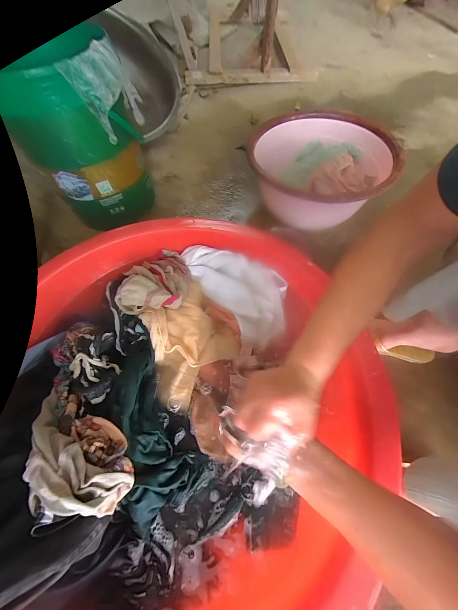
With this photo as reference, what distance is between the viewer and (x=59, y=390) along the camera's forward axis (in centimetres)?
35.5

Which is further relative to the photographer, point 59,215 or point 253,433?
point 59,215

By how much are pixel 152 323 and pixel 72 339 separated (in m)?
0.157

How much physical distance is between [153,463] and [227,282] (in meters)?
0.333

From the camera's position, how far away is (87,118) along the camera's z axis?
439 mm

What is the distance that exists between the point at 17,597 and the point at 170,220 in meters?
0.560

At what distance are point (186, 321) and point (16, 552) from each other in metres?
0.335

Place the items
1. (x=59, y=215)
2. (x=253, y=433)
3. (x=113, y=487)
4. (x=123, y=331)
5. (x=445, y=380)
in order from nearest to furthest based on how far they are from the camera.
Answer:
(x=253, y=433), (x=113, y=487), (x=123, y=331), (x=445, y=380), (x=59, y=215)

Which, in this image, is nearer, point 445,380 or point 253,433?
point 253,433

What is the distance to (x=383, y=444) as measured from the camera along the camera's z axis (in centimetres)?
30.7

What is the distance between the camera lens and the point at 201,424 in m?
0.363

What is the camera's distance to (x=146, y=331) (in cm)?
42.9

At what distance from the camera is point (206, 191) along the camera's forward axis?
775 millimetres

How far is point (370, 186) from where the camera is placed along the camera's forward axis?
2.213ft

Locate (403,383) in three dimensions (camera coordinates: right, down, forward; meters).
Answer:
(0.392, 0.176, 0.495)

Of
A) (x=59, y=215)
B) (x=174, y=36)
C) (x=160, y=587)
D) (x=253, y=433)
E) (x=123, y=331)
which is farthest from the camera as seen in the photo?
(x=174, y=36)

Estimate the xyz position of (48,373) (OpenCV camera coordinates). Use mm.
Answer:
(-326, 123, 398)

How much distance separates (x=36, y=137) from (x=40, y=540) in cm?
67.0

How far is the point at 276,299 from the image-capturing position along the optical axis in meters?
0.462

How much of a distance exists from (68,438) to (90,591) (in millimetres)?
188

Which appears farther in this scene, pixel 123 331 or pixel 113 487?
pixel 123 331

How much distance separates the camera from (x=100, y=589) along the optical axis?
279 mm

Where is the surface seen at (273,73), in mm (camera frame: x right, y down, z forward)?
(214, -1108, 1056)
